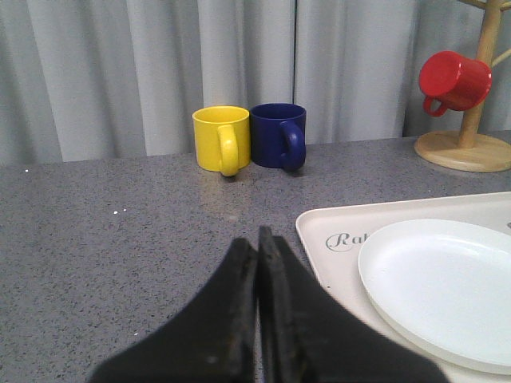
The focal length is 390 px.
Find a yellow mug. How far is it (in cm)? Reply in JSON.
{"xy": [220, 127], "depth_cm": 56.6}
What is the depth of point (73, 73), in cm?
60.4
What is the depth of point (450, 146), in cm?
64.1
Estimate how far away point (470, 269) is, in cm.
38.3
